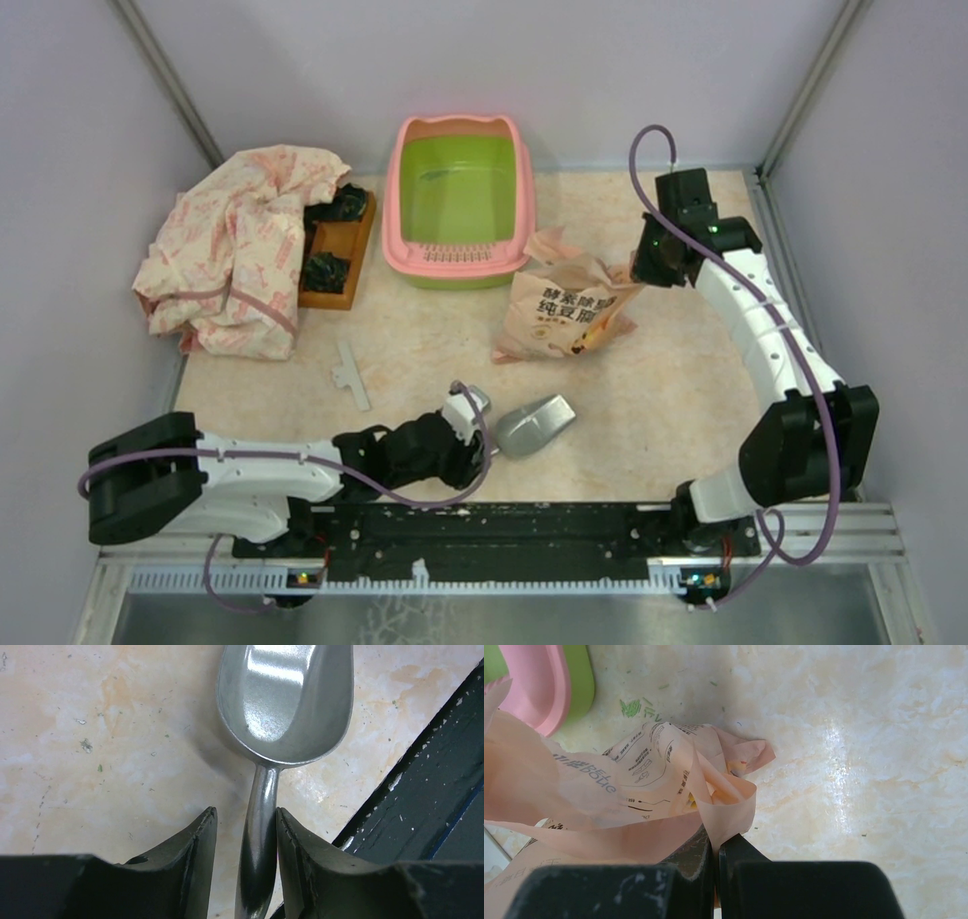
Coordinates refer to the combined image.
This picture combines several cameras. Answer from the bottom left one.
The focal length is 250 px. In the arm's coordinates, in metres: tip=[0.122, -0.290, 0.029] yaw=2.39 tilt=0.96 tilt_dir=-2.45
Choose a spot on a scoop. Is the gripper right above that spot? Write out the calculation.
Scoop: at (285, 702)
Spot straight below the gripper: (246, 814)
Error right in the picture ≈ 0.027 m
Error up in the picture ≈ 0.075 m
Picture right, in the arm's axes = (cos(yaw), sin(yaw)) = (cos(2.39), sin(2.39)) = (-0.731, 0.683)
Picture up, in the arm's axes = (-sin(yaw), cos(yaw)) = (-0.683, -0.731)
Move = error right × picture right + error up × picture up = 0.027 × (-0.731, 0.683) + 0.075 × (-0.683, -0.731) = (-0.071, -0.036) m
Target = tip + move = (0.122, -0.290) + (-0.071, -0.036) = (0.051, -0.326) m
Length of the move = √((-0.071)² + (-0.036)²) = 0.080 m
Lined up (within 0.02 m)? 0.080 ≥ 0.02, so no
